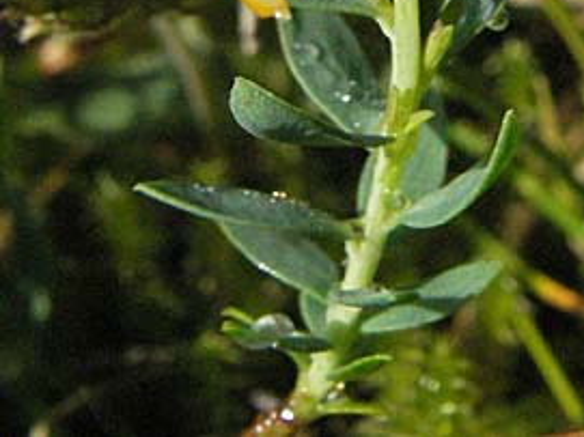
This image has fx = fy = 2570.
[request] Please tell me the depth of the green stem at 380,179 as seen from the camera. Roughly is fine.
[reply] 14 centimetres
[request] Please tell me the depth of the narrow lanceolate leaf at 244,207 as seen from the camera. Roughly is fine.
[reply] 14 centimetres
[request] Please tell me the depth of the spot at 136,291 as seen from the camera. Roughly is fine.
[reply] 19 centimetres
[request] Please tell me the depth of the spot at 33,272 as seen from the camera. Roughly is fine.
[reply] 18 centimetres
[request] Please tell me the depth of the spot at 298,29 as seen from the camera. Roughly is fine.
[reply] 15 centimetres
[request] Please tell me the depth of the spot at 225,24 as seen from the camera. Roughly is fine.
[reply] 18 centimetres
